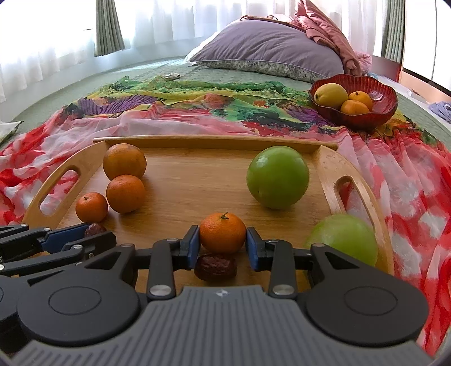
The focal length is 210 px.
Looking at the orange at pixel (221, 231) and the green round fruit at pixel (278, 173), the camera sits closer to the orange.
Width-wise, the green round fruit at pixel (278, 173) comes in at 0.05 m.
Looking through the camera, the purple pillow is about 0.71 m away.
